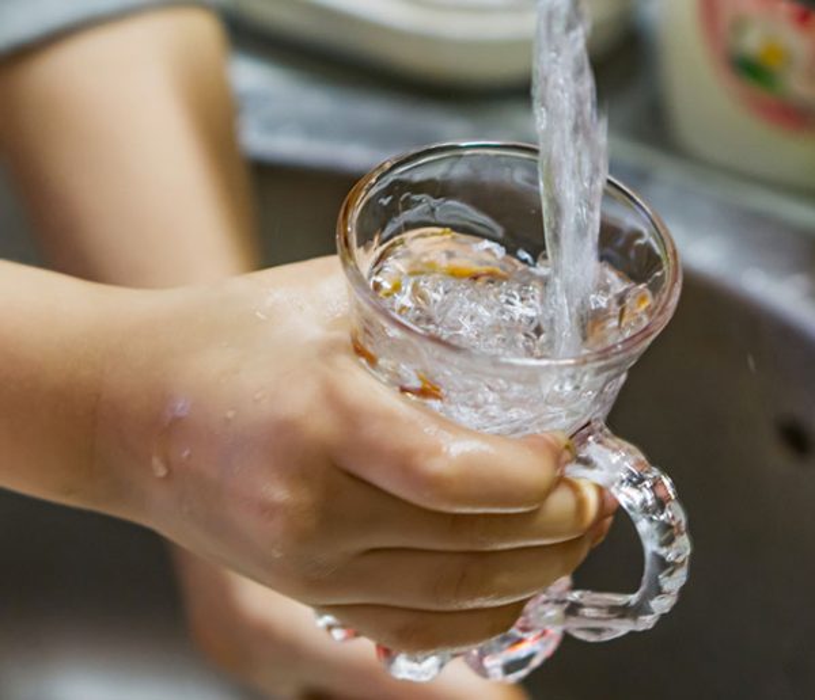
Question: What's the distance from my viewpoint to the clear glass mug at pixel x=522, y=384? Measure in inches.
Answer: 14.2 in, roughly.

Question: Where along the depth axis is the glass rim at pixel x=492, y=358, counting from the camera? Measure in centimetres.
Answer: Maybe 35.3 cm.

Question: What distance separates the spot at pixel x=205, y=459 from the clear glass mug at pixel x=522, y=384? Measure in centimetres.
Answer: About 6.9 cm.

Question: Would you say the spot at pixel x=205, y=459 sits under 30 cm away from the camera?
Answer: nope

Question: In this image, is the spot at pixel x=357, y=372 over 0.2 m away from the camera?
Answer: yep

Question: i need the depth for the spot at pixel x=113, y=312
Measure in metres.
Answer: It's 0.416 m away.

